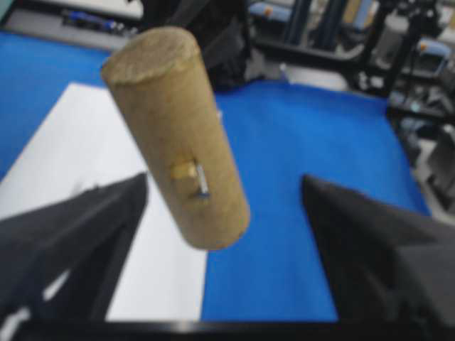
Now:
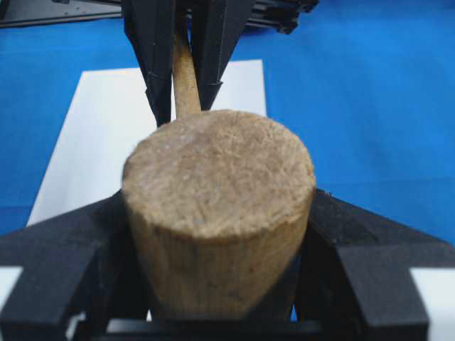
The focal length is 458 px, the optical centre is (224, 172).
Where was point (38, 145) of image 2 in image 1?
[15, 130]
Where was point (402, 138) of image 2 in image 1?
hidden
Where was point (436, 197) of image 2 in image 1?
hidden
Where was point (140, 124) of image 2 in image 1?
[108, 134]
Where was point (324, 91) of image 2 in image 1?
[258, 148]
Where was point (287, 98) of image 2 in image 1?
[229, 145]
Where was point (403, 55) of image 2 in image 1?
[322, 137]
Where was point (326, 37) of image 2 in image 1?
[268, 110]
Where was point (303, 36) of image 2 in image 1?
[251, 105]
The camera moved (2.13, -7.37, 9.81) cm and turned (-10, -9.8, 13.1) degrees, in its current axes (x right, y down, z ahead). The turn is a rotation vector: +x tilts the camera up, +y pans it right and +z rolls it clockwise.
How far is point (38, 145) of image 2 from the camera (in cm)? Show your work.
Match in image 1: (15, 130)
Lens distortion: small
Without the rotation = (15, 130) rotated by (10, 9.8, -13.1) degrees = (87, 92)
Parallax in y = 92 - 145 = -53 px
Pixels from centre = 92 - 172 = -80 px
Depth = (focal length × move down - pixels from centre × move ahead) / parallax = (458 × (-7.37) - (-80) × 9.81) / (-53) = (-3375.46 - (-784.8)) / (-53) = -2590.66 / (-53) = 48.9 cm
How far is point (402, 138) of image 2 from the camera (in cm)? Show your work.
Match in image 1: hidden, so can't triangulate
Depth ≈ 45.0 cm
